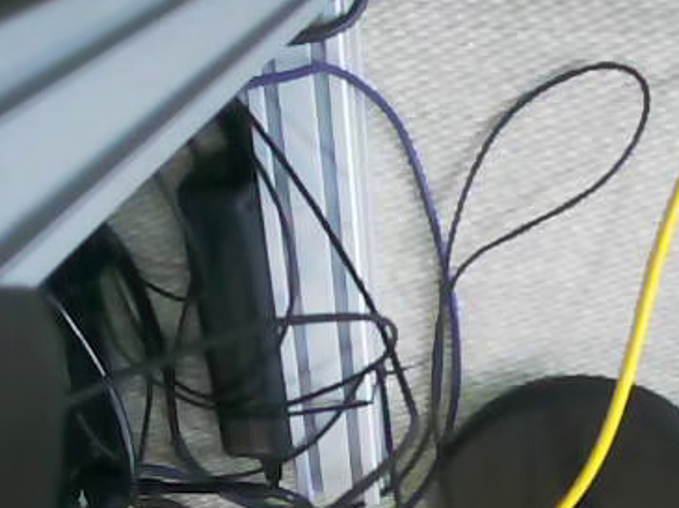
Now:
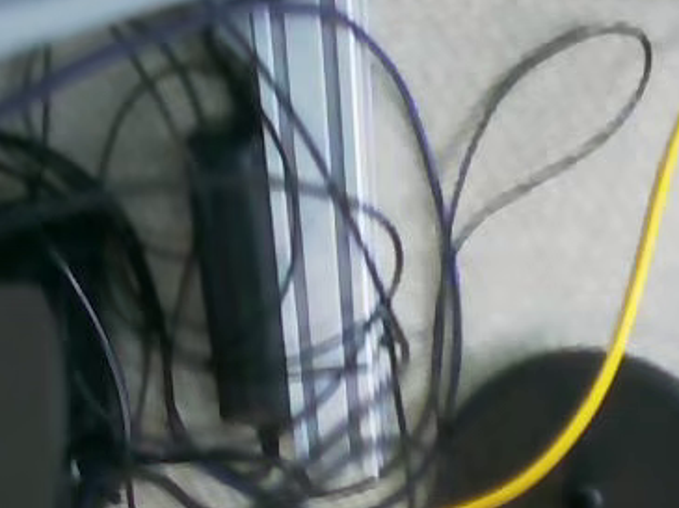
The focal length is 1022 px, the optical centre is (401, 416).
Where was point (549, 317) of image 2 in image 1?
[547, 345]
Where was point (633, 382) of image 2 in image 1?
[635, 408]
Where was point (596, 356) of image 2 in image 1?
[597, 382]
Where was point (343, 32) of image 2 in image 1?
[336, 79]
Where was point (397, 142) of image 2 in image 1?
[391, 174]
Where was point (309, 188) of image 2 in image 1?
[304, 226]
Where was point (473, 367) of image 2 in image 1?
[472, 392]
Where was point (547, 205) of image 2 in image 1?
[545, 237]
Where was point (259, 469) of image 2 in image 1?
[264, 493]
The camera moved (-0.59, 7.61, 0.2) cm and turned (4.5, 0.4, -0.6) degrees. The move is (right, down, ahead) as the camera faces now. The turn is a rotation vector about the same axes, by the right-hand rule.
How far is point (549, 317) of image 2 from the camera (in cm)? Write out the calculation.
Match in image 1: (547, 345)
Lens distortion: small
Corrected for the turn = (547, 345) rotated by (-4.5, -0.4, 0.6) degrees = (540, 427)
Disparity in y = 427 - 317 = 110 px
Pixels from centre = 427 - 416 = 11 px
Depth = (focal length · move down - pixels from centre · move ahead) / disparity = (1022 · 7.61 - 11 · 0.2) / 110 = (7777.42 - 2.2) / 110 = 7775.22 / 110 = 70.7 cm
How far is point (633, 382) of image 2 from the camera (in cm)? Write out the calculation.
Match in image 1: (635, 408)
Lens distortion: small
Corrected for the turn = (635, 408) rotated by (-4.5, -0.4, 0.6) degrees = (628, 491)
Disparity in y = 491 - 382 = 109 px
Pixels from centre = 491 - 416 = 75 px
Depth = (focal length · move down - pixels from centre · move ahead) / disparity = (1022 · 7.61 - 75 · 0.2) / 109 = (7777.42 - 15) / 109 = 7762.42 / 109 = 71.2 cm
